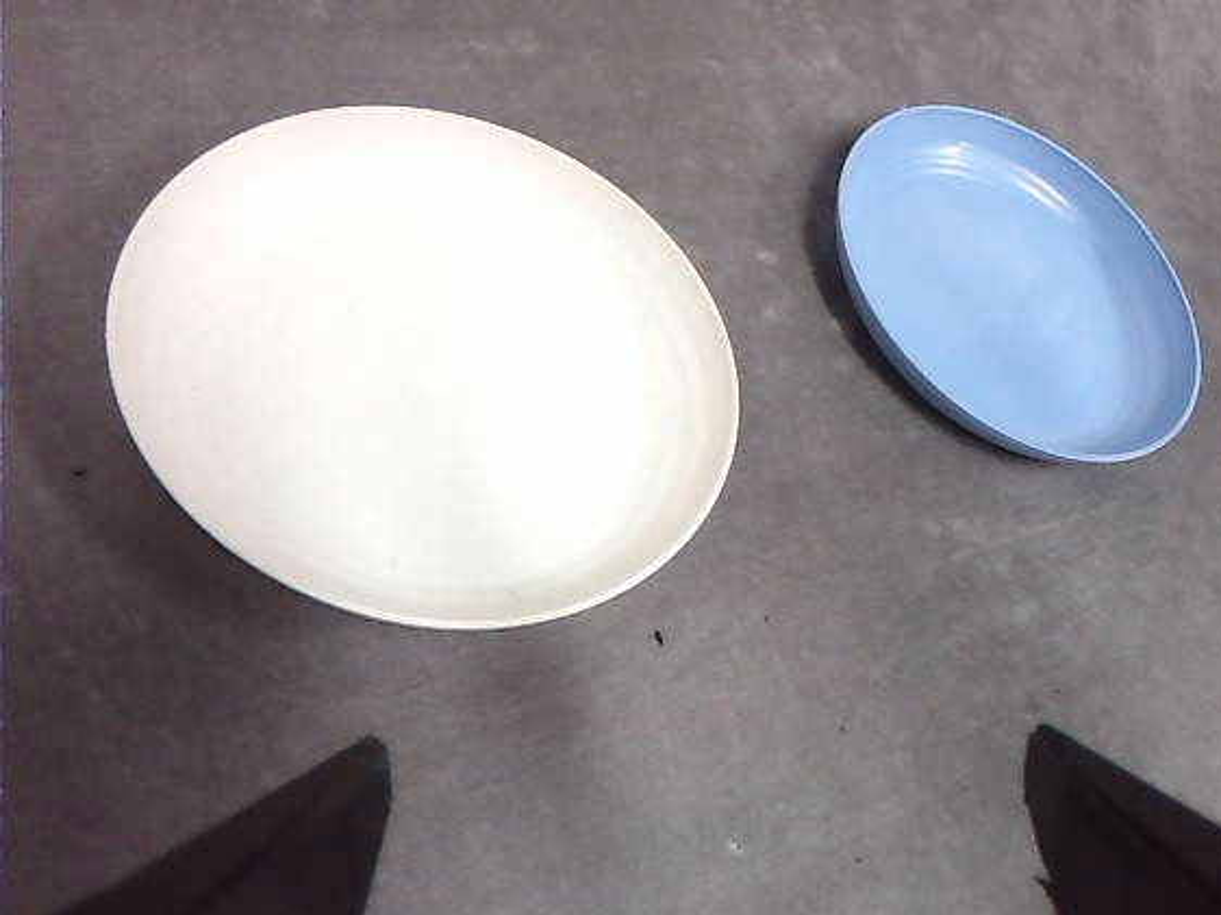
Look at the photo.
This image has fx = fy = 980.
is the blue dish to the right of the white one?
Yes, it's on the right.
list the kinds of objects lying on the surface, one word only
Plates
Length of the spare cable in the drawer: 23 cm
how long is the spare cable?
23 cm
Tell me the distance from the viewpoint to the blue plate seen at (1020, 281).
49.1 cm
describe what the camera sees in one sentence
A white round dish and a blue round dish sit on a grey surface, with two dark gripper fingers at the bottom edge.
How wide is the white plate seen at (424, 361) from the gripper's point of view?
19.8 cm
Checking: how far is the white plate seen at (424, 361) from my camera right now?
34.6 cm
